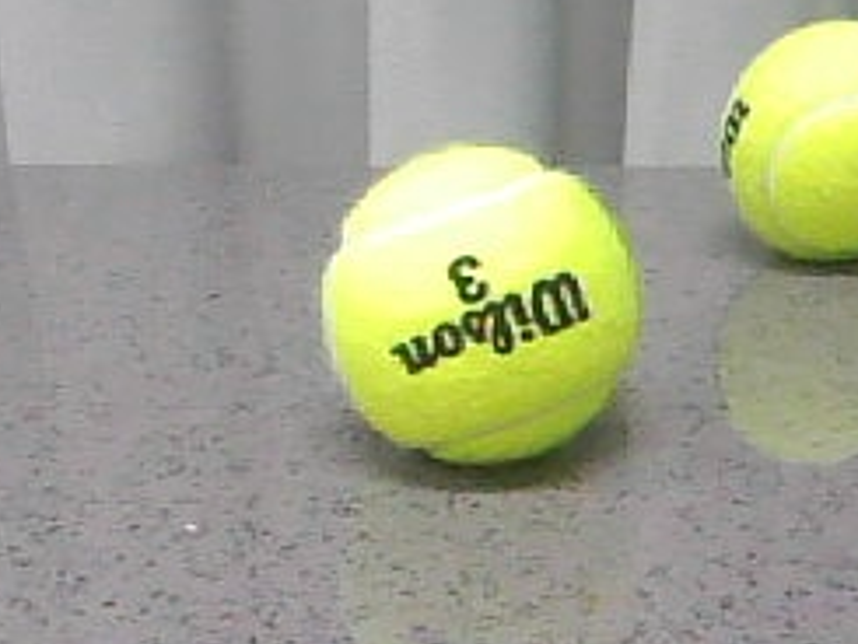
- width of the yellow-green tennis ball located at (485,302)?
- 70 mm
